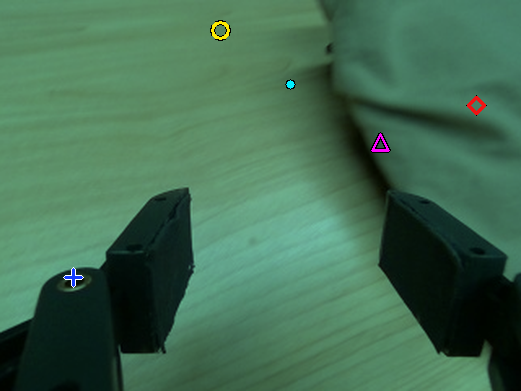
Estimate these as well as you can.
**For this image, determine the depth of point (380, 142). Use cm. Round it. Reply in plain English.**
About 17 centimeters from the camera.

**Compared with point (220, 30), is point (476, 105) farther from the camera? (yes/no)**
No

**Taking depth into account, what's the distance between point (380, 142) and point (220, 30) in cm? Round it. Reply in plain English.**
My estimate is 14 centimeters.

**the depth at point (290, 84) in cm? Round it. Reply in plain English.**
21 centimeters, roughly.

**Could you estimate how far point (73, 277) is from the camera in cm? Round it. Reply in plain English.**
It's about 7 centimeters away.

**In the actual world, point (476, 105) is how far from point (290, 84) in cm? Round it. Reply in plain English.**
Best guess: 10 centimeters.

